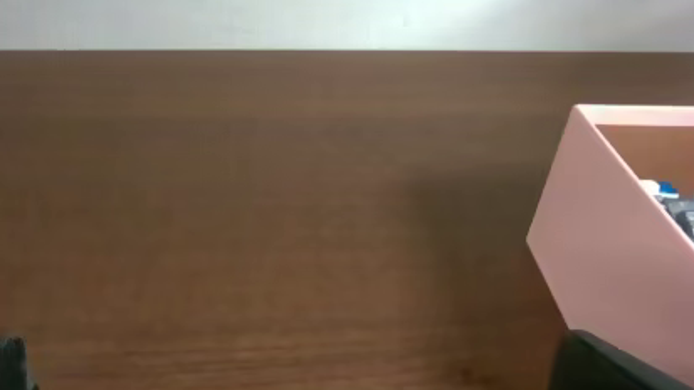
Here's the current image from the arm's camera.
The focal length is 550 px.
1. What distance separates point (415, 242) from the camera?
36.9 centimeters
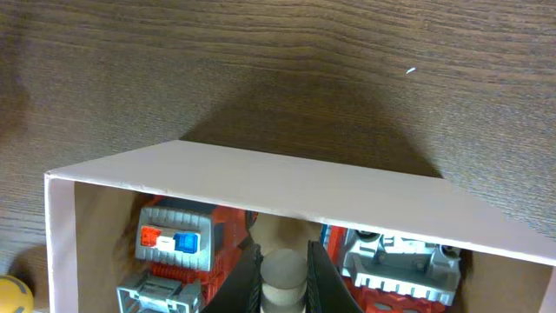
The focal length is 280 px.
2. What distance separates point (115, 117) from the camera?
21.0 centimeters
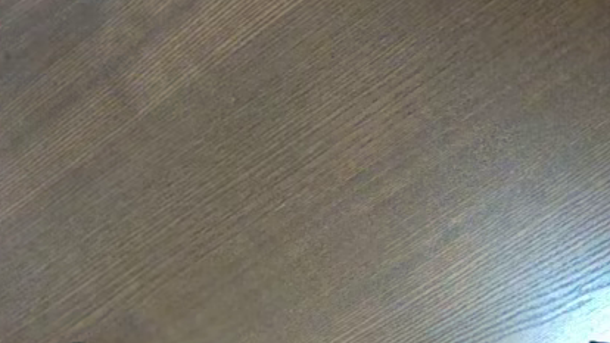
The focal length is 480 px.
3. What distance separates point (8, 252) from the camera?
34.7 centimeters
